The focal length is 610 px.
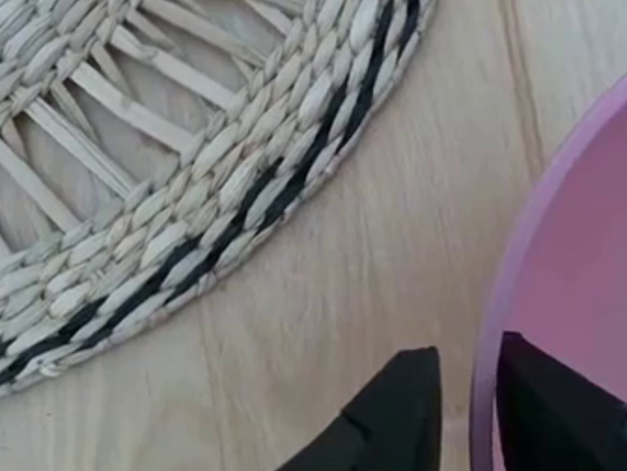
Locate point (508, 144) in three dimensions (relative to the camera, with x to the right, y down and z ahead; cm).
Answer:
(5.3, -2.5, 15.9)

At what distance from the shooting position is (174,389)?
0.166 meters

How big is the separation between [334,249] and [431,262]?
0.085ft

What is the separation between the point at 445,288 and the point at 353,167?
1.59 inches

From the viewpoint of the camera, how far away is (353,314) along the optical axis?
15.8cm

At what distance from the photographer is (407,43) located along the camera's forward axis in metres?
0.160

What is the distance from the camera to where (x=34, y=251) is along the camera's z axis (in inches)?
6.90

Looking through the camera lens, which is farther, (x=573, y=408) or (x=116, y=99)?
(x=116, y=99)

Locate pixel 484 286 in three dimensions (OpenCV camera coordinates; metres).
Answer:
(0.045, 0.014, 0.156)

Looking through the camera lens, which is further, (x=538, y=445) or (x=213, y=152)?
(x=213, y=152)

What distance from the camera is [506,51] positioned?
0.162 m

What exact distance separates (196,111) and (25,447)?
0.100 metres

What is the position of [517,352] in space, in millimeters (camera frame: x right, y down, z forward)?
(33, 19, 93)

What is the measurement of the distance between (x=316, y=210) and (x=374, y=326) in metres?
0.034

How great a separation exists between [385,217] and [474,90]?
0.043m

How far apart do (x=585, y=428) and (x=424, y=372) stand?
27mm

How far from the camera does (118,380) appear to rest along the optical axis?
170 mm

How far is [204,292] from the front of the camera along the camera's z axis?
0.168 meters

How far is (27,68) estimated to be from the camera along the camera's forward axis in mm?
165

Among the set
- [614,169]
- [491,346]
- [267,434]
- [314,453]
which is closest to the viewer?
[314,453]

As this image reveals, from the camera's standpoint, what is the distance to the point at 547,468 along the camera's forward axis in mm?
73

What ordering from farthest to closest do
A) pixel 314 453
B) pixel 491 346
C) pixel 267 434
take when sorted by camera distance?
pixel 267 434, pixel 491 346, pixel 314 453

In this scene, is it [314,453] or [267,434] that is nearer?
[314,453]
